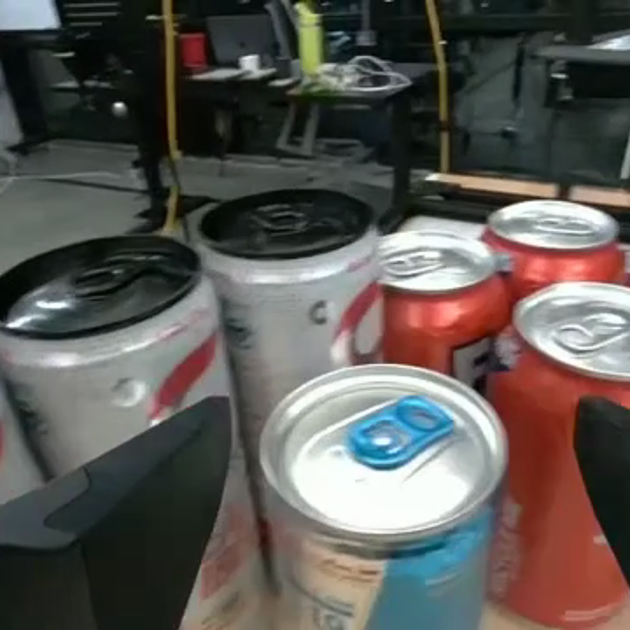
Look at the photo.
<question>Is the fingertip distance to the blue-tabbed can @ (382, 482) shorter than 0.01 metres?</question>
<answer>No.</answer>
